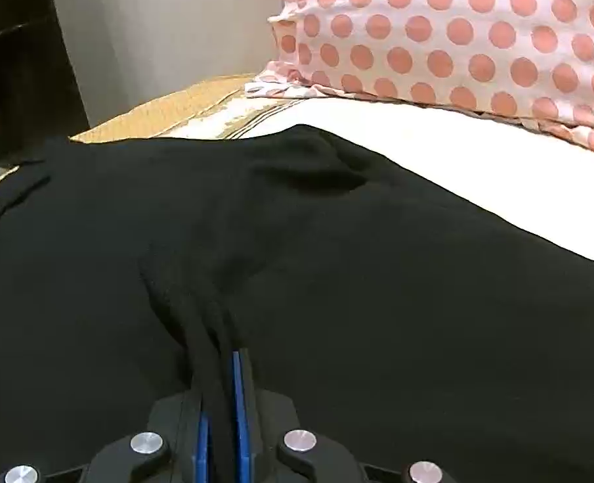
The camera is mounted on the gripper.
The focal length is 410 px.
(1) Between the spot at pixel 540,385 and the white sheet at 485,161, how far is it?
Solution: 0.208 m.
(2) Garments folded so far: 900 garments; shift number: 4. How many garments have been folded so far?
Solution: 900 garments
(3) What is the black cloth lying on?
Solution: On the white bedding
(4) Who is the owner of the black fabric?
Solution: The photo cannot tell who owns the black fabric.
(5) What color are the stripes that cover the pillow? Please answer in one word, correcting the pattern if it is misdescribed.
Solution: Dots
